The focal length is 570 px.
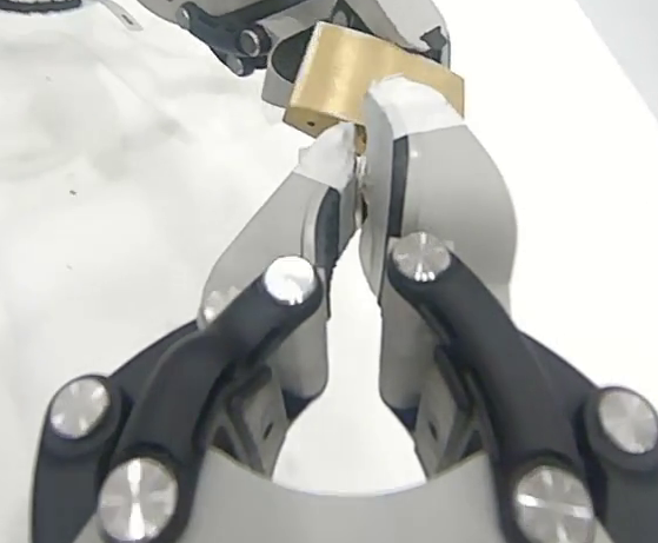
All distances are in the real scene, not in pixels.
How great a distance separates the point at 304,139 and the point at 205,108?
6.9cm

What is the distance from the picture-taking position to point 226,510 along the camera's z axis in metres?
0.07

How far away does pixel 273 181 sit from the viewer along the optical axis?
1.181 feet

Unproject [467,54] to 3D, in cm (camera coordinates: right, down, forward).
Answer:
(11.4, -17.0, 42.6)

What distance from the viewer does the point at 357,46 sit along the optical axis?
0.13 meters

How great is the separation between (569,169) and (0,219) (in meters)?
0.39

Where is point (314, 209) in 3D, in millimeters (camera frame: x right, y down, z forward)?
(-2, -11, 103)

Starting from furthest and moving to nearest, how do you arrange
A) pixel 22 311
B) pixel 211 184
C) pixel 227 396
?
pixel 211 184 → pixel 22 311 → pixel 227 396

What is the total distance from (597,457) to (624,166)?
1.375ft

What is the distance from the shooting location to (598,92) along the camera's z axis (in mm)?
448

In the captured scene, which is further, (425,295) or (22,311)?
(22,311)

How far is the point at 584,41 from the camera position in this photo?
1.511 ft

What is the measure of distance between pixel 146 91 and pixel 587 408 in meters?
0.34

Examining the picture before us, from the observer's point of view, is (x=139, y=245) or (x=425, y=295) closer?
(x=425, y=295)

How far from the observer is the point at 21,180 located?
1.055 ft

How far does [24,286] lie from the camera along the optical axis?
31.0 centimetres

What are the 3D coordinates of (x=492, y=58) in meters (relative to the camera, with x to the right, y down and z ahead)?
(0.135, -0.169, 0.432)

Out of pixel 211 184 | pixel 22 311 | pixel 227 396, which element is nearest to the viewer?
pixel 227 396

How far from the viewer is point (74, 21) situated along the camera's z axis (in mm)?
353

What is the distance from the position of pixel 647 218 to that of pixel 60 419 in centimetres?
44.5

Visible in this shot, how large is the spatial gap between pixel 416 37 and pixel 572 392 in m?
0.09

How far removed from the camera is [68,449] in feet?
0.26

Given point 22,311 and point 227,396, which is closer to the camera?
point 227,396
